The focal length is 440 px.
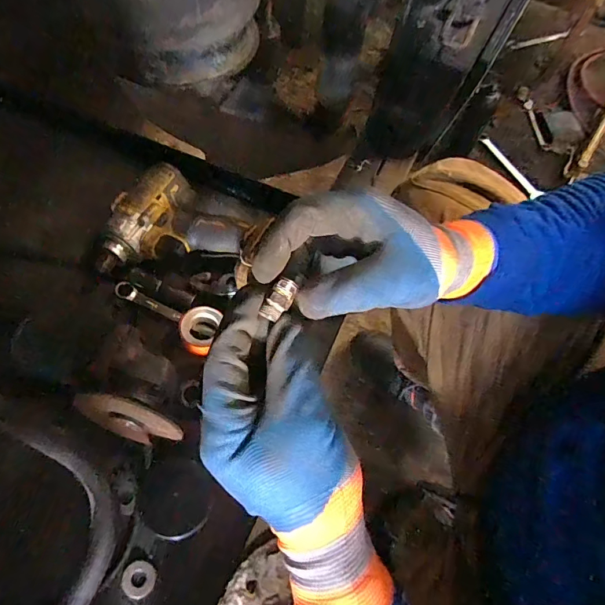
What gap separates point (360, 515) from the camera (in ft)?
0.785

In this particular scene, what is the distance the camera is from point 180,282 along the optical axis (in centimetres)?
46.4

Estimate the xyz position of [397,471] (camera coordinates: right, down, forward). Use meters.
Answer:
(0.161, 0.291, 0.765)

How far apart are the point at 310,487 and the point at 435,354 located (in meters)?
0.312

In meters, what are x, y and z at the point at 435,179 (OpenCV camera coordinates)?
(0.135, -0.127, 0.462)

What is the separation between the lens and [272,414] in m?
0.236

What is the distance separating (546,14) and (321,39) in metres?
0.886

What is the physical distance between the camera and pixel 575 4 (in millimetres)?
1121

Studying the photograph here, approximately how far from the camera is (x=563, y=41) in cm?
122.4

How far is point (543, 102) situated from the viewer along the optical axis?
1141mm

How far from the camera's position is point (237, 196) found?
21.30 inches

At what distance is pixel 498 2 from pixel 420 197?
181mm

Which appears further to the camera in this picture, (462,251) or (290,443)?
(462,251)

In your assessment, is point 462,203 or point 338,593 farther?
point 462,203

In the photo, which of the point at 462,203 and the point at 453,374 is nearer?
the point at 462,203

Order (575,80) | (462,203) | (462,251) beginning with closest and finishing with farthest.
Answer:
(462,251), (462,203), (575,80)

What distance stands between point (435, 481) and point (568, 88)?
3.458ft

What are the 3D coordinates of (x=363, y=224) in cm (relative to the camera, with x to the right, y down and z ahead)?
(3.6, -4.7, 27.0)

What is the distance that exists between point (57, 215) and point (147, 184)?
0.139m

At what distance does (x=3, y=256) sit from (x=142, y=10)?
32.0cm

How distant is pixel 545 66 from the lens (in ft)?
3.949

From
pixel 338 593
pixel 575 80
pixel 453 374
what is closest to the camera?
pixel 338 593

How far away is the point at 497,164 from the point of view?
3.587ft
